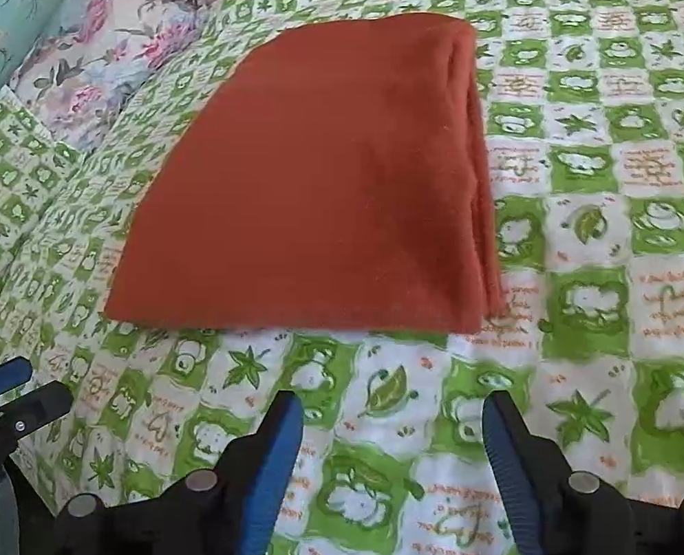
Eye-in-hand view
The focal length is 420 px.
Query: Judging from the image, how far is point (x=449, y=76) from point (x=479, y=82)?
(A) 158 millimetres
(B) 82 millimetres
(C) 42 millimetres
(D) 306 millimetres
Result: (B) 82 millimetres
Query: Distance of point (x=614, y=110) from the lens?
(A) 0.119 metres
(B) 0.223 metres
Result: (B) 0.223 metres
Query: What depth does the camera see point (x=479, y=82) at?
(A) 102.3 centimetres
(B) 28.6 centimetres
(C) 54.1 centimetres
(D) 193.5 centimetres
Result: (B) 28.6 centimetres
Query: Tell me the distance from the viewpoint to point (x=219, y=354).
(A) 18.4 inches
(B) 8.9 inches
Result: (B) 8.9 inches
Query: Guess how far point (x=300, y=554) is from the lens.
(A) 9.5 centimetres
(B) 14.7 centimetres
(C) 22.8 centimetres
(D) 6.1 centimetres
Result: (B) 14.7 centimetres
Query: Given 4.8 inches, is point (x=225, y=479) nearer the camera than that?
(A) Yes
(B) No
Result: (A) Yes
